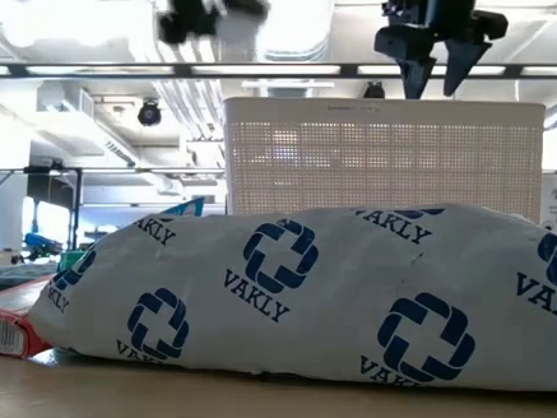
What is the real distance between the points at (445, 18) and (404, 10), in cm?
5.9
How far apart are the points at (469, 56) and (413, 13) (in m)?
0.098
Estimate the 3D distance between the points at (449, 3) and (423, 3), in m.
0.036
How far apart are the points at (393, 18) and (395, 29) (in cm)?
9.1
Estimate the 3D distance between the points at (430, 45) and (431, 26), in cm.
4.9
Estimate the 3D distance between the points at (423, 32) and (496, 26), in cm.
12.8
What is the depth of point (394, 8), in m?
0.517
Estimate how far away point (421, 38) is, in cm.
45.7
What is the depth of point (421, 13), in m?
0.502
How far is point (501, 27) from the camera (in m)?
0.524
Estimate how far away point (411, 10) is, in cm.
51.2
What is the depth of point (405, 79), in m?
0.527
